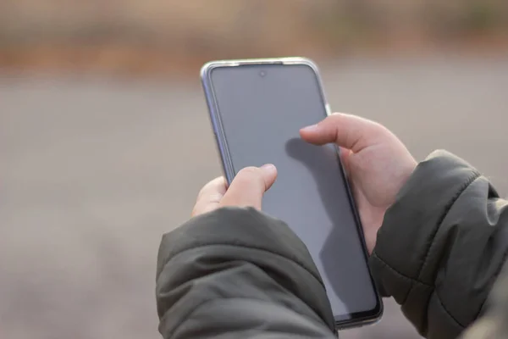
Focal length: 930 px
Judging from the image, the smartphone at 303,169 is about 0.168m long.
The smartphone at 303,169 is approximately 0.065m in width.
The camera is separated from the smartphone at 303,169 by 0.538m.
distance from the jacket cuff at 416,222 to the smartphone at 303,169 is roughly 0.093m
